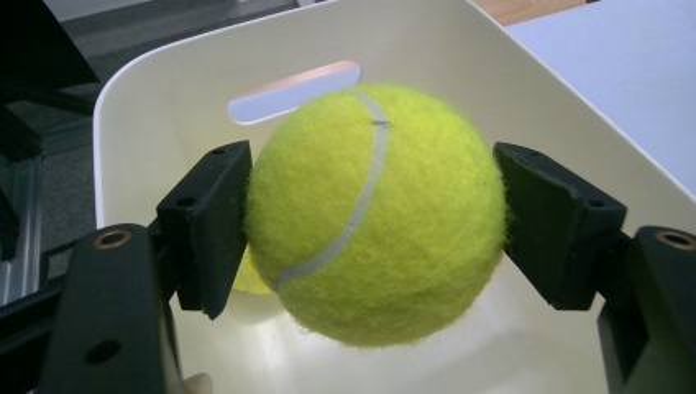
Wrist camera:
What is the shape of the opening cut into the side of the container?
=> The opening is an elongated slot with rounded ends.
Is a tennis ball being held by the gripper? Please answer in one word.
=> Yes
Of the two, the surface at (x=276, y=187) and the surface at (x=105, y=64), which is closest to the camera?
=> the surface at (x=276, y=187)
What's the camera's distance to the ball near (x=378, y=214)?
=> 77mm
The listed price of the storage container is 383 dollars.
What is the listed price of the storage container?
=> The listed price of the storage container is 383 dollars.
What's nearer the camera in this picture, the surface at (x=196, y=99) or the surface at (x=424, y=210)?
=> the surface at (x=424, y=210)
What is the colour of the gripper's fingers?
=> Black or very dark grey
